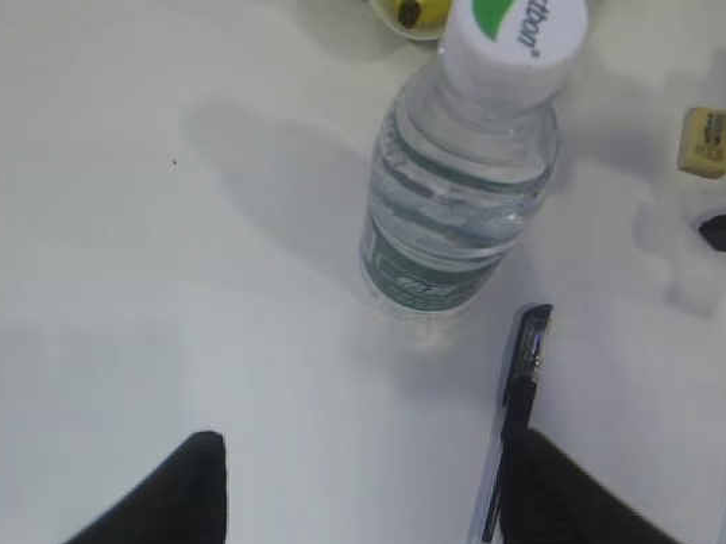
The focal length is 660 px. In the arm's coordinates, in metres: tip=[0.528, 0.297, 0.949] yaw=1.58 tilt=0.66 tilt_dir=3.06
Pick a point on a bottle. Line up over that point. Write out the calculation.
Bottle: at (466, 177)
Going straight down, the gripper lands at: (329, 491)
Offset right in the picture ≈ 0.034 m
Offset up in the picture ≈ 0.085 m
Picture right, in the arm's axes = (cos(yaw), sin(yaw)) = (cos(1.58), sin(1.58)) = (-0.009, 1.000)
Picture up, in the arm's axes = (-sin(yaw), cos(yaw)) = (-1.000, -0.009)
Move = offset right × picture right + offset up × picture up = 0.034 × (-0.009, 1.000) + 0.085 × (-1.000, -0.009) = (-0.085, 0.033) m
Target = tip + move = (0.528, 0.297) + (-0.085, 0.033) = (0.443, 0.330) m
Distance to move = √((-0.085)² + 0.033²) = 0.091 m
Lined up before moving (within 0.02 m)? 0.091 ≥ 0.02, so no
